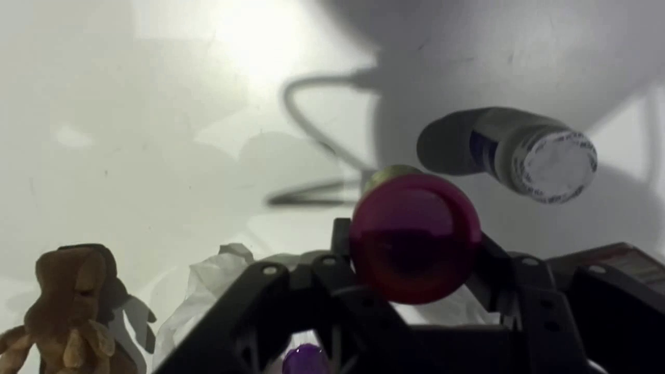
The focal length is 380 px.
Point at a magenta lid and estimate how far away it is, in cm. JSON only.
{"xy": [414, 232], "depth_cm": 15.2}
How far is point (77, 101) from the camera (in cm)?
28.0
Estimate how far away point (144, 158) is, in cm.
29.2
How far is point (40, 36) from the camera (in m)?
0.266
